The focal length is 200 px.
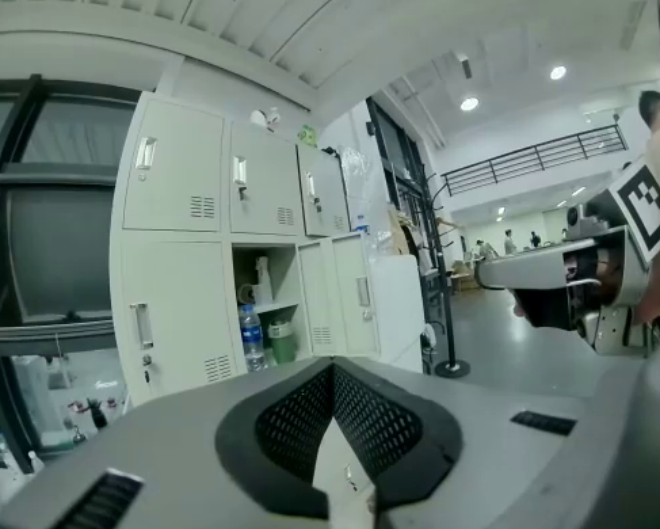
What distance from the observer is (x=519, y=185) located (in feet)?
12.371

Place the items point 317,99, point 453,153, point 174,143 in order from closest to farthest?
point 174,143
point 317,99
point 453,153

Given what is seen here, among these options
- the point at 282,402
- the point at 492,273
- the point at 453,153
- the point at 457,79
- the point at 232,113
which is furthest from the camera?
the point at 453,153

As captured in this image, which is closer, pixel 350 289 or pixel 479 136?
pixel 350 289

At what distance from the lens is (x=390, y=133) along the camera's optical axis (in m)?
3.731

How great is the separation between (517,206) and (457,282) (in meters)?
2.722

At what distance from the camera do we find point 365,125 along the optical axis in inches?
85.72

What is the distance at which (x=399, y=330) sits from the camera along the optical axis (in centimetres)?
100.2

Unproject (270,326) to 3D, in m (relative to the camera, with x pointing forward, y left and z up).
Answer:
(0.679, 0.205, -0.213)

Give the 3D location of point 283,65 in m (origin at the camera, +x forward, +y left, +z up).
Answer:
(1.186, 0.373, 1.554)

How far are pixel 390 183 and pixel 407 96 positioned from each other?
253.3 cm

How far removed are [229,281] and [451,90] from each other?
18.296 feet

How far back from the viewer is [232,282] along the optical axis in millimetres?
553

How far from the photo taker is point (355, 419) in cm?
7.5

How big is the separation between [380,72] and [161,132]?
1.492 meters

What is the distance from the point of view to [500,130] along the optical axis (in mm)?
3657

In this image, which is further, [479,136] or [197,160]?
[479,136]

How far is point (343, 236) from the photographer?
2.207ft

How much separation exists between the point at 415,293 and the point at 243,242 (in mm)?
1060

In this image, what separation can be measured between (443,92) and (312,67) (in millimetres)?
4090

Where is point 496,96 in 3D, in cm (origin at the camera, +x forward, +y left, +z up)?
(305.0, -387.2, 385.3)

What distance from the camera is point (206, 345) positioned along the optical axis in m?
0.476

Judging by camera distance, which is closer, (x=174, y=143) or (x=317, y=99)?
(x=174, y=143)
